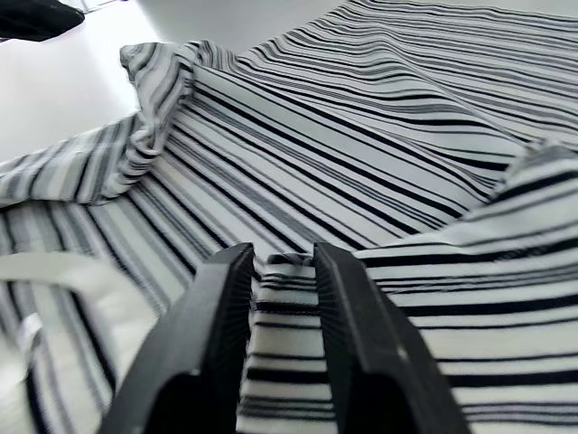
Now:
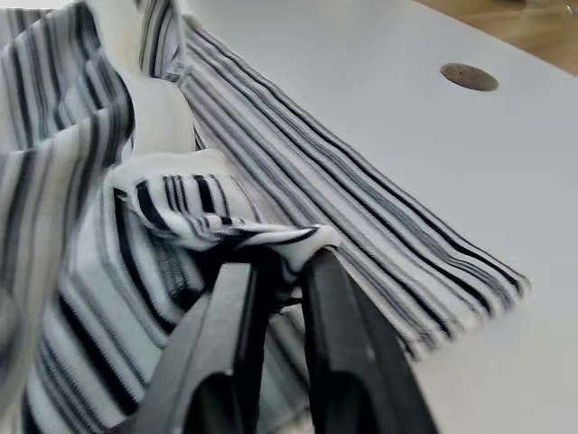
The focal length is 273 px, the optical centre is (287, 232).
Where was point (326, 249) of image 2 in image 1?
on the gripper
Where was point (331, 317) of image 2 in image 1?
on the gripper
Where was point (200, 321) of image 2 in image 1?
on the gripper
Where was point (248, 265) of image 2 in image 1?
on the gripper
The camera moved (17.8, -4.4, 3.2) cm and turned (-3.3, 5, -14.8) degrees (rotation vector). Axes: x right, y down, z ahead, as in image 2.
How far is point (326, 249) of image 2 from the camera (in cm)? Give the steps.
In image 1: it moves with the camera, so can't triangulate
Estimated depth ~ 8.1 cm
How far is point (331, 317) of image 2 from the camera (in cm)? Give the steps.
In image 1: it moves with the camera, so can't triangulate
Estimated depth ~ 6.1 cm
